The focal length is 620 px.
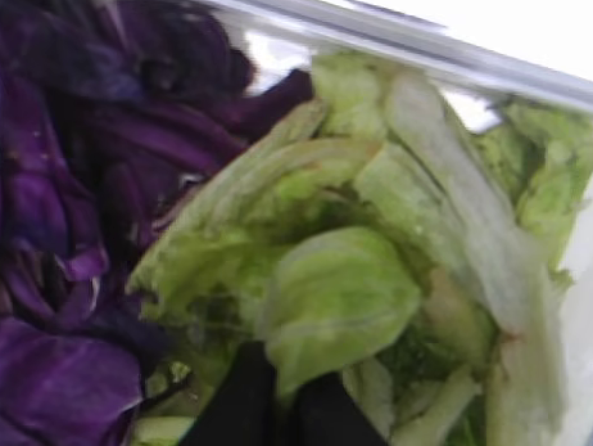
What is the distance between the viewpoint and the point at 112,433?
0.150 meters

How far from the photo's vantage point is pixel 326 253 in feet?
0.374

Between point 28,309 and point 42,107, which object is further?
point 28,309

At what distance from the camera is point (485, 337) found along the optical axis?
0.132m

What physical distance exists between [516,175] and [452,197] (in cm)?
1.6

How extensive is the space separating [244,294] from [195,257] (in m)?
0.014

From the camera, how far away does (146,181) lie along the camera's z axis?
0.483ft

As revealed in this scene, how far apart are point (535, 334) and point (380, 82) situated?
6.1 cm

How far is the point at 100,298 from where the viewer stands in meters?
0.147

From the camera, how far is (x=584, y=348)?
15.8 cm

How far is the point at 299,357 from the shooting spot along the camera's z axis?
10.4 cm

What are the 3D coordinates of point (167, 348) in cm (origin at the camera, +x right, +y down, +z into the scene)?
(-3.1, 3.0, 14.8)

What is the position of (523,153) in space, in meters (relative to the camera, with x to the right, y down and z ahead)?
(0.048, -0.015, 0.135)

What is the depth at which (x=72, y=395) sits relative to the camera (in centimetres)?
14.5

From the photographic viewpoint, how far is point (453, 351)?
5.22 inches

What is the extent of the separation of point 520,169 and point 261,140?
0.056 m

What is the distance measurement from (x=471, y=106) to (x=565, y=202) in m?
0.028

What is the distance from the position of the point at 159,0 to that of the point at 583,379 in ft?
0.448

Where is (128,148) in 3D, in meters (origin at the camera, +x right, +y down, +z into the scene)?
(-0.039, -0.017, 0.146)
